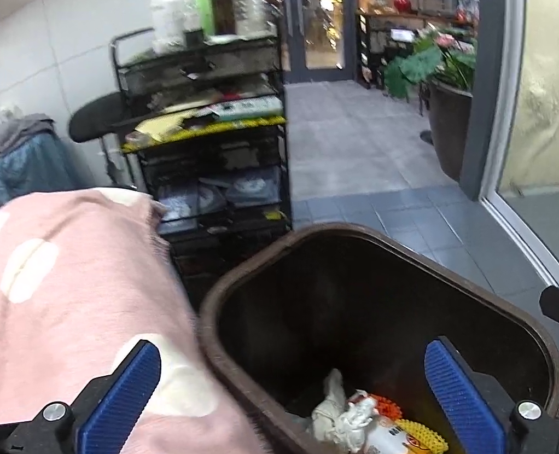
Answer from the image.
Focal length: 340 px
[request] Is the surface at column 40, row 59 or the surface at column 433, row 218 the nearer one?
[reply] surface at column 40, row 59
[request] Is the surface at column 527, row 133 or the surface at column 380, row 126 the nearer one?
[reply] surface at column 527, row 133
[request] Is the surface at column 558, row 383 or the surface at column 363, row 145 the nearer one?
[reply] surface at column 558, row 383
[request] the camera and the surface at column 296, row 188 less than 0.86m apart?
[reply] no
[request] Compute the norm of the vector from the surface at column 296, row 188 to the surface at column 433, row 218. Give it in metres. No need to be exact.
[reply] 0.8
